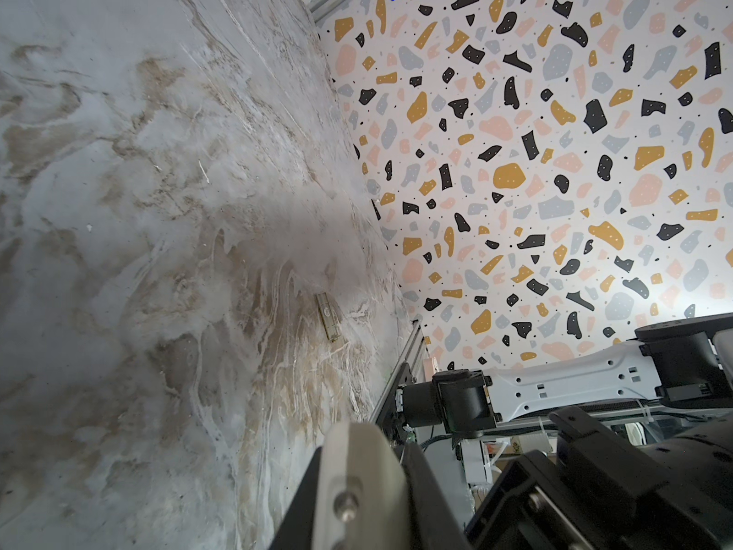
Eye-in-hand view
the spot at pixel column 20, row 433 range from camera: 12.7cm
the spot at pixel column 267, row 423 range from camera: 24.9cm
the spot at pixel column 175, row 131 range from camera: 25.2cm
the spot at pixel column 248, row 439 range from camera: 22.9cm
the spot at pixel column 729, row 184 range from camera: 61.3cm
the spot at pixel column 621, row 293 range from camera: 68.2cm
